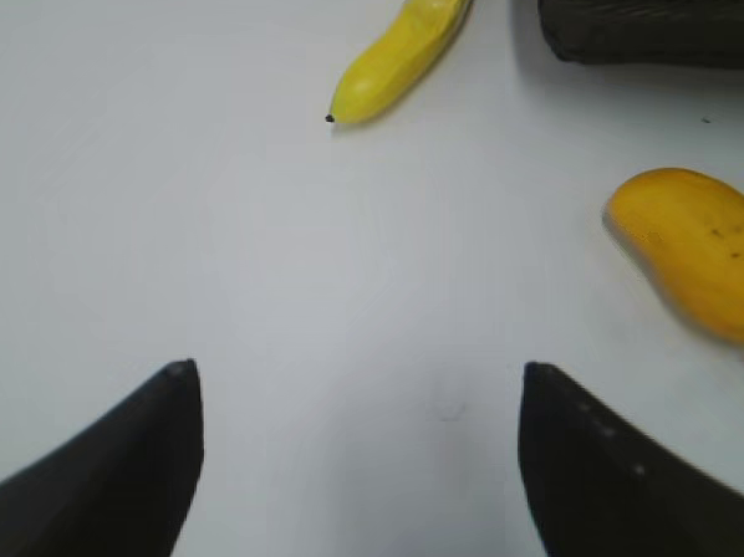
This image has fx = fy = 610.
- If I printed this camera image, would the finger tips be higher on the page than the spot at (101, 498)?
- Yes.
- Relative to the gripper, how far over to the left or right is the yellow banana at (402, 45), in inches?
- 1.1 in right.
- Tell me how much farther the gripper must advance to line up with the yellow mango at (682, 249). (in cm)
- About 19.8 cm.
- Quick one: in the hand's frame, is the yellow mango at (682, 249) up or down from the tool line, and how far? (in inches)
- 1.6 in down.
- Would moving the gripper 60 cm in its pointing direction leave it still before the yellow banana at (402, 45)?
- No.
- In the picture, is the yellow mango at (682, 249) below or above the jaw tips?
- Above.
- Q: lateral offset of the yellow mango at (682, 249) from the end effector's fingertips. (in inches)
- 6.7 in right.
